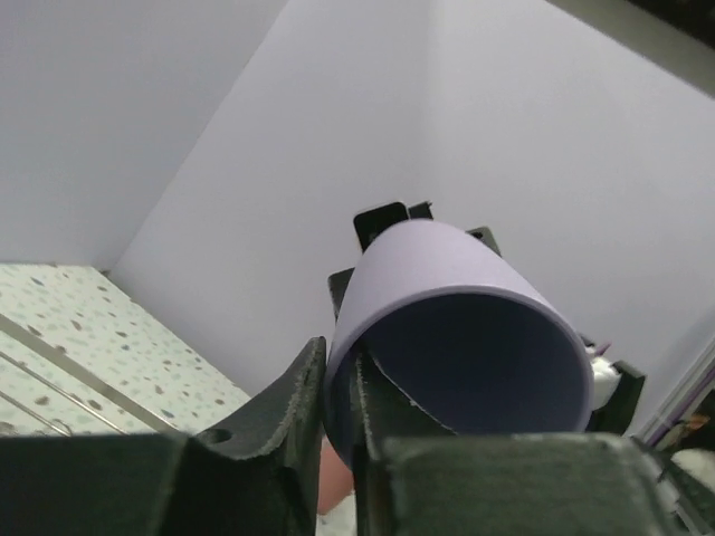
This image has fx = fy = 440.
Query: Straight-line distance, the spot at pixel (234, 407) to the spot at pixel (208, 112) in millimeters? Use a full sentence.
Result: The spot at pixel (208, 112) lies at a distance from the spot at pixel (234, 407) of about 592 millimeters.
Query: the spot at pixel (208, 112) further than 450 millimeters from cam
Result: Yes.
Query: What's the depth of the spot at pixel (234, 407) in this frame in millimeters? Use a full sentence.
Result: The spot at pixel (234, 407) is at a depth of 765 millimeters.
Query: From the camera's point of view, is the spot at pixel (335, 256) or the spot at pixel (235, 505) farther away? Use a full sentence.
Result: Between the spot at pixel (235, 505) and the spot at pixel (335, 256), the one lying at greater depth is the spot at pixel (335, 256).
Query: farther from camera: the spot at pixel (651, 394) or the spot at pixel (36, 156)? Use a full sentence.
Result: Of the spot at pixel (651, 394) and the spot at pixel (36, 156), the one with the larger depth is the spot at pixel (651, 394).
